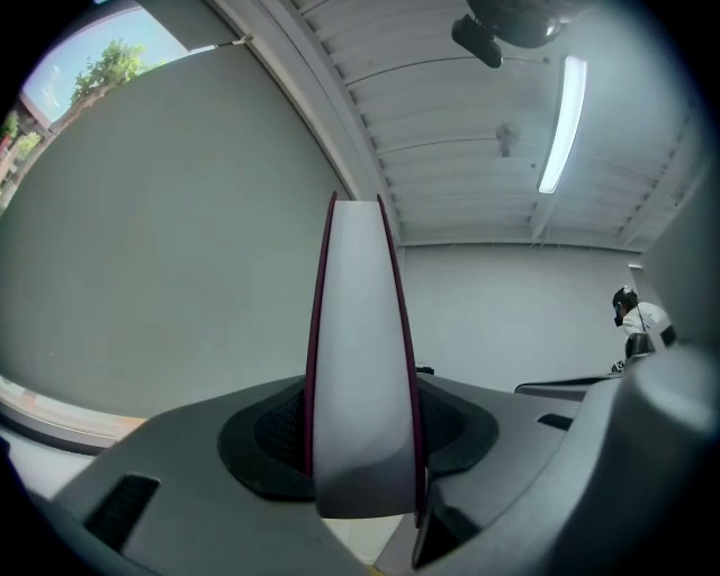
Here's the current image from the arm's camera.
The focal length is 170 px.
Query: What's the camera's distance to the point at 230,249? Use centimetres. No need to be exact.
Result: Roughly 66 centimetres
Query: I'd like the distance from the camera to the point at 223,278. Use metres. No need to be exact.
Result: Roughly 0.64 metres
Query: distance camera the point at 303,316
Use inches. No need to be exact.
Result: Roughly 44 inches
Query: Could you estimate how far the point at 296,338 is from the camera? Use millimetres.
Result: Roughly 1057 millimetres
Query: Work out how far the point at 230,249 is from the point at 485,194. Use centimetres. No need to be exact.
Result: Roughly 240 centimetres
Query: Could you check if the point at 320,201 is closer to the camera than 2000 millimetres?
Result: Yes
